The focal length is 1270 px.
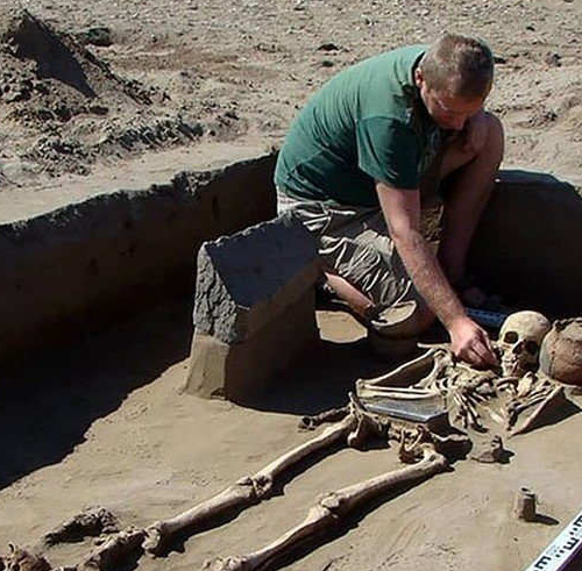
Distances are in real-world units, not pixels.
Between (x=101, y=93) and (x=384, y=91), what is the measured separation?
116 inches

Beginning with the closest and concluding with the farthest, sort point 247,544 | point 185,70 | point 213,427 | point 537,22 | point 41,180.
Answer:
1. point 247,544
2. point 213,427
3. point 41,180
4. point 185,70
5. point 537,22

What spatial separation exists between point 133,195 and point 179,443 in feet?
5.10

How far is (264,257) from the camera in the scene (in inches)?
203

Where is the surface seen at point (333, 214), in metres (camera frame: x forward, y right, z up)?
(5.73, 0.19, 0.32)

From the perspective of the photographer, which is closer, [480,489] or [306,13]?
[480,489]

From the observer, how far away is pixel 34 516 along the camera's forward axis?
4.04 m

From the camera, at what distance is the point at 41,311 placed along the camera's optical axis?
5308 millimetres

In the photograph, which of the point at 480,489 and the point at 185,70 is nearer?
the point at 480,489

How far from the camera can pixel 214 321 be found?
492 centimetres

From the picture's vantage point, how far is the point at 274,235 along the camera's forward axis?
17.3 feet

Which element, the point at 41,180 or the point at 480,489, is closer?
the point at 480,489

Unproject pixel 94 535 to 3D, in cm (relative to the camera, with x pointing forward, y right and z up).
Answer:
(382, -60, -76)

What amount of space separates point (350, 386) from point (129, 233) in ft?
4.22

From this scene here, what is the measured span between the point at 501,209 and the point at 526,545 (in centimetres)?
259

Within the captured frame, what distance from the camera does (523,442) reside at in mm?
4679

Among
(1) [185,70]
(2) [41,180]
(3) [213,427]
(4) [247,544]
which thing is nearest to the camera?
(4) [247,544]

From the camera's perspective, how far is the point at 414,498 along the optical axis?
4.22 metres

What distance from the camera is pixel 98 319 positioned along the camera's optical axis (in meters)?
5.64

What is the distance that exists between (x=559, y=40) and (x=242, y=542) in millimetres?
8245

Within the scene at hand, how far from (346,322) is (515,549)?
7.26 ft

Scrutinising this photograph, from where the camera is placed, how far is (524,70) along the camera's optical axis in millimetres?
9431

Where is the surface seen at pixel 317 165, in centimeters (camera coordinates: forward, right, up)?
(576, 12, 54)
